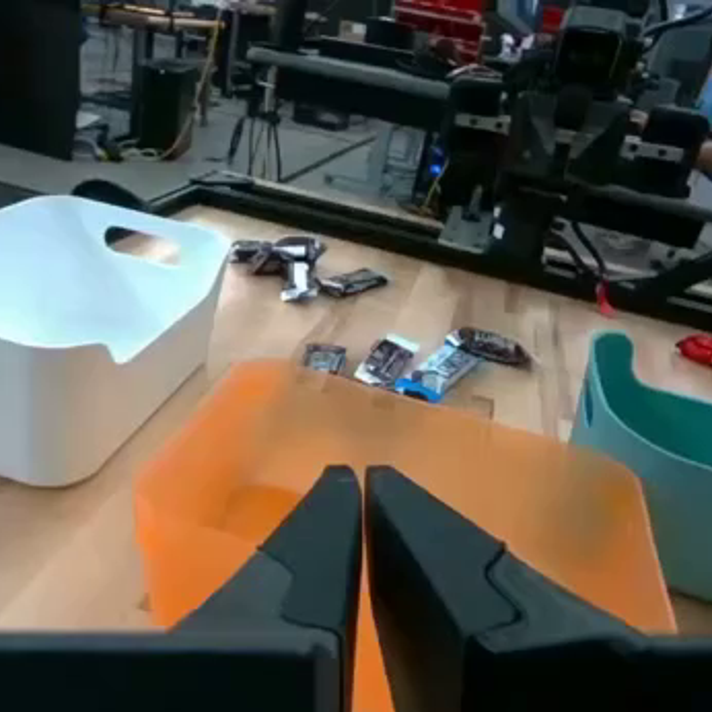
Prompt: How far is the orange tray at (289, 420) displaced sideways from the gripper fingers? Answer in inches.
Response: Left: 0.7 inches.

Prompt: What is the remaining forward travel for the fingers to reach the orange tray? Answer in inches.
Response: 8.2 inches.

